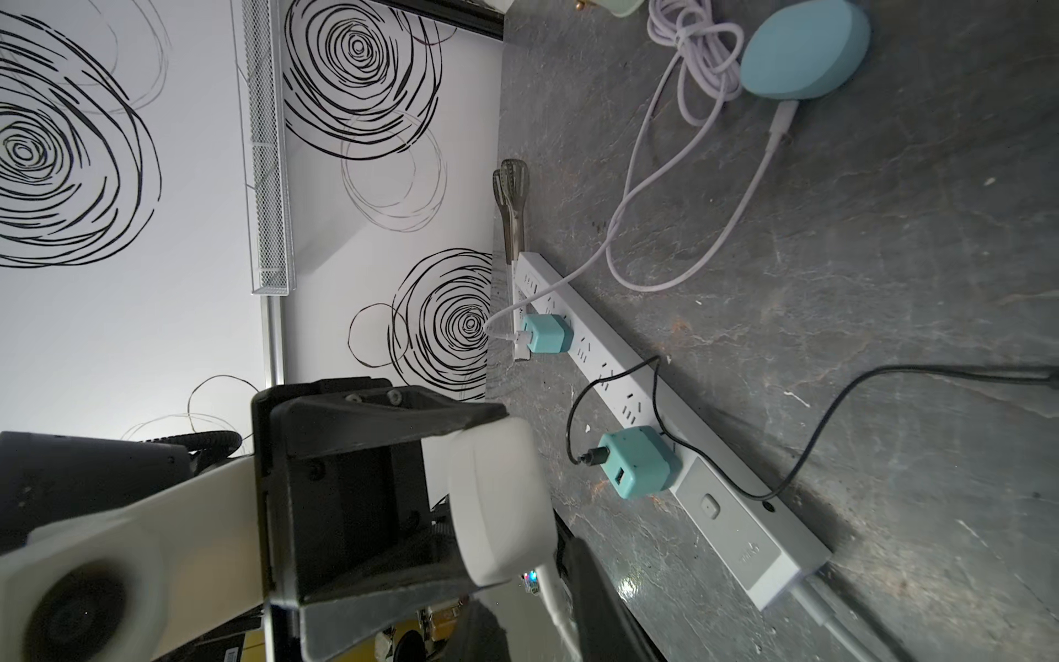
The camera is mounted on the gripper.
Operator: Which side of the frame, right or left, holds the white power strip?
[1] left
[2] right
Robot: [2]
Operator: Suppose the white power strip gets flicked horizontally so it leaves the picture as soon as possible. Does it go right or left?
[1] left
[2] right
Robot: [2]
